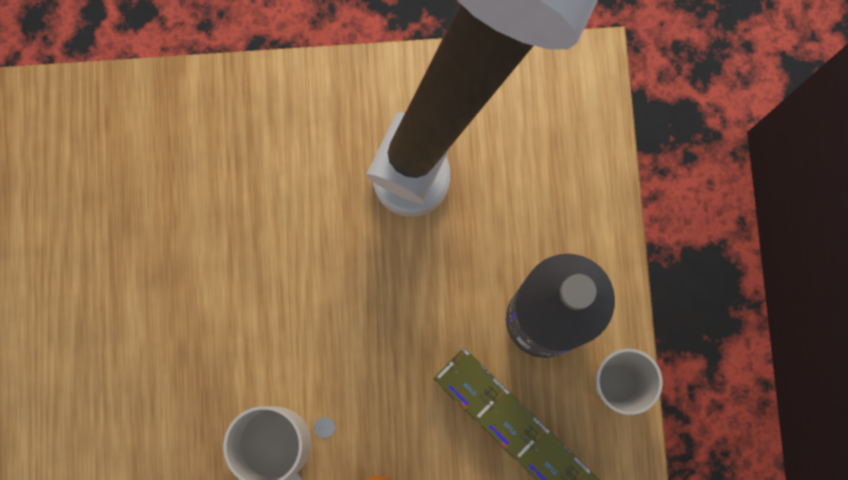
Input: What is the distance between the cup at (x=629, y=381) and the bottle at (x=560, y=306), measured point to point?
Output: Straight line: 0.31 meters.
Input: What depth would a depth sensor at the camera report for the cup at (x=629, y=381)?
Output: Looks like 1.28 meters.
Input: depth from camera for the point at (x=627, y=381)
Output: 1.28 meters or so.
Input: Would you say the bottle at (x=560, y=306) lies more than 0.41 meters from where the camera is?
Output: Yes.
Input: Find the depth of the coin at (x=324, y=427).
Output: The depth is 1.27 meters.
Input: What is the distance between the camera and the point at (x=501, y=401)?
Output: It's roughly 1.23 meters from the lens.
